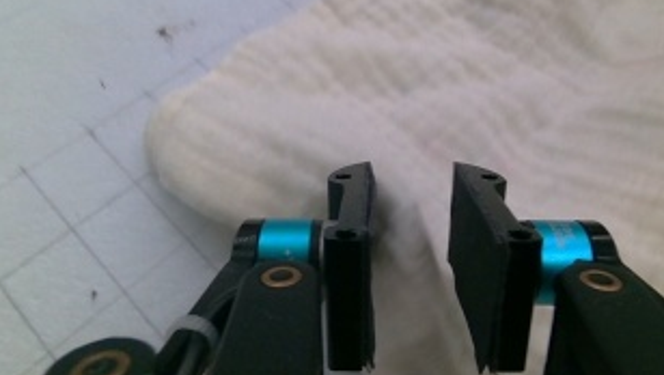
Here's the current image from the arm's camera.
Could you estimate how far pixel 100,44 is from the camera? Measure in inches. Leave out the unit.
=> 6.2
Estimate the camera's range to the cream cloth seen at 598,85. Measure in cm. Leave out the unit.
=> 15.0
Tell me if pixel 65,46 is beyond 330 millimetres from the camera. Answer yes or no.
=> no
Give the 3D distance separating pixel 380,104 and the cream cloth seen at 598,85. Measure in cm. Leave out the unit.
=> 7.6
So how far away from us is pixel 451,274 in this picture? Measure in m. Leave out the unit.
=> 0.105
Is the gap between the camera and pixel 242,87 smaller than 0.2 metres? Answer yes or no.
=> yes
